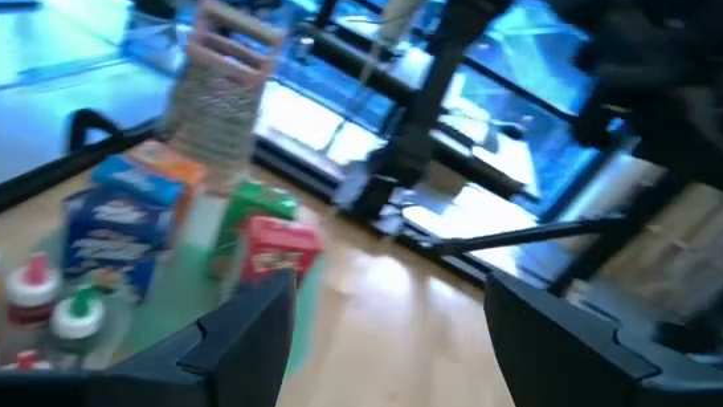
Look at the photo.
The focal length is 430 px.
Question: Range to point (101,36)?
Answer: Estimated at 106.2 in.

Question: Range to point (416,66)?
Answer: Estimated at 45.3 in.

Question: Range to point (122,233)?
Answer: Estimated at 13.6 in.

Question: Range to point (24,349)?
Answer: Estimated at 12.2 in.

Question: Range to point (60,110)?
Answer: Estimated at 76.3 in.

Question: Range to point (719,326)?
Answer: Estimated at 28.9 in.

